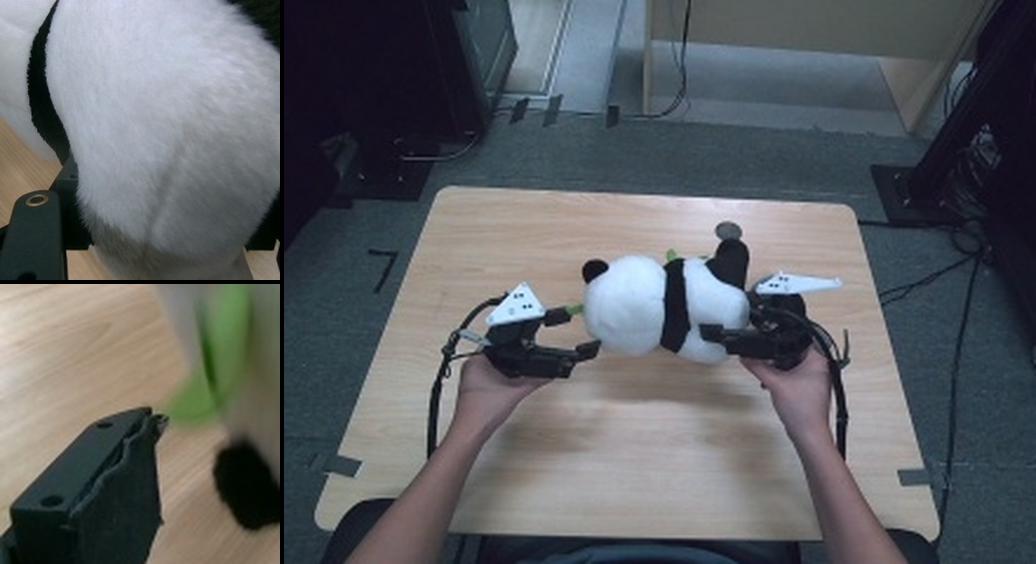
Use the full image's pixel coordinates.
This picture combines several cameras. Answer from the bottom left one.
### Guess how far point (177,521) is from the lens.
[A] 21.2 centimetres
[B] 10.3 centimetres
[A]

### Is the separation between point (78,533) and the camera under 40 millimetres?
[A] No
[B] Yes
[A]

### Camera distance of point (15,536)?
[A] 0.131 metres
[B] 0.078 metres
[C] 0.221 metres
[B]

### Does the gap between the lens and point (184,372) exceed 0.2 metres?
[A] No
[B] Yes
[B]

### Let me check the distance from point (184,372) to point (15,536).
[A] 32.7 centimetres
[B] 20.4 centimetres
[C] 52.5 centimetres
[B]

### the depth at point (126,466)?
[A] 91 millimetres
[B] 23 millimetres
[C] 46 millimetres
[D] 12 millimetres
[A]

